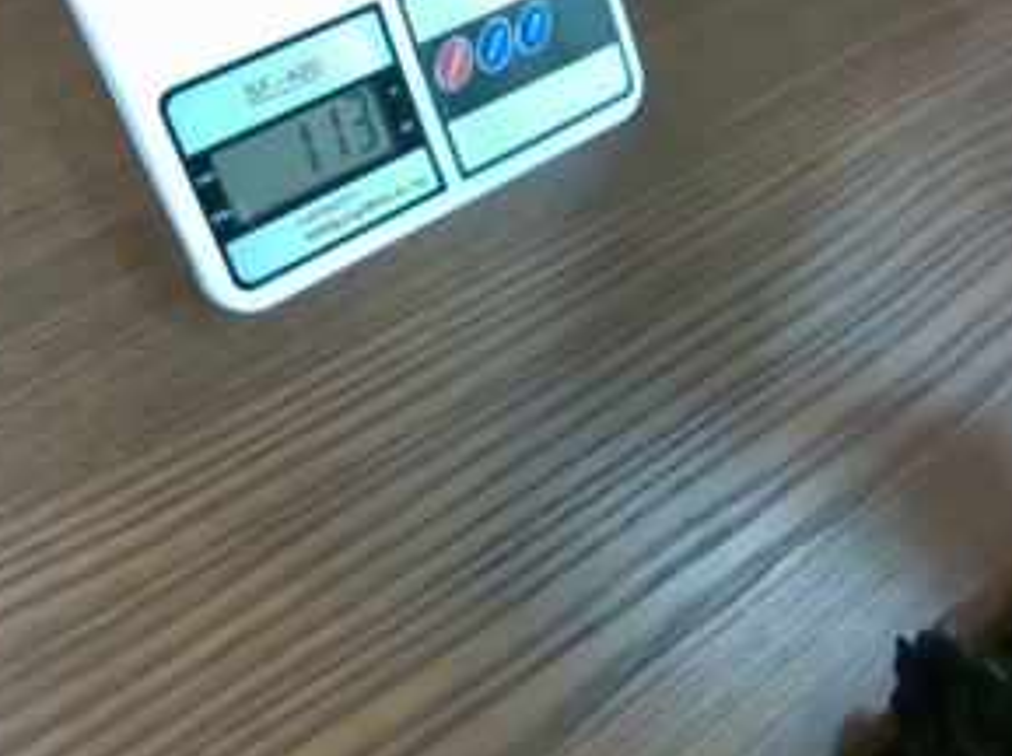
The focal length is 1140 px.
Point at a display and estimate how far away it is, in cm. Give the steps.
Pixel: (330, 141)
Edges: (227, 191), (385, 116)
Apparent size = sqrt((385 - 227)^2 + (191 - 116)^2) = 175 px
Physical size ≈ 4.8 cm
Distance from the camera = focal length * physical size / apparent size = 1140 * 4.8 / 175 = 31.3 cm
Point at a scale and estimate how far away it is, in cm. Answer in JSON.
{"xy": [351, 75], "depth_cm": 30.2}
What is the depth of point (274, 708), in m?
0.312
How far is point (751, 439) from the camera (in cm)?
38.2
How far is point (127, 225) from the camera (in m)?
0.296
